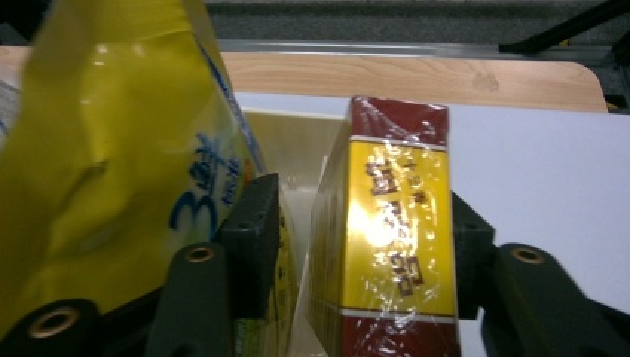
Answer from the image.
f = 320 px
Under 5 cm from the camera, point [251, 268]? Format: JSON
Answer:
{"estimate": false}
Please tell me the depth of the yellow-and-red box at [394, 223] as seen from the camera. (Unit: cm) Format: JSON
Answer:
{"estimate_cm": 6.9}
Point [617, 101]: less than 41 cm from camera? Format: JSON
Answer:
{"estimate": false}
i need the depth for point [339, 103]
(Unit: cm) Format: JSON
Answer:
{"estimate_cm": 30.1}
Point [251, 98] closer than 50 cm to the lens? Format: JSON
Answer:
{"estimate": true}
Distance of point [251, 116] from the lens, in cm? Format: JSON
Answer:
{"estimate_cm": 19.4}
Please give distance of the yellow-and-red box at [394, 223] from point [251, 116]. (Unit: cm) Format: JSON
Answer:
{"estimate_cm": 14.4}
How much distance separates the camera from point [341, 66], in cm? Format: JSON
Answer:
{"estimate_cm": 34.1}
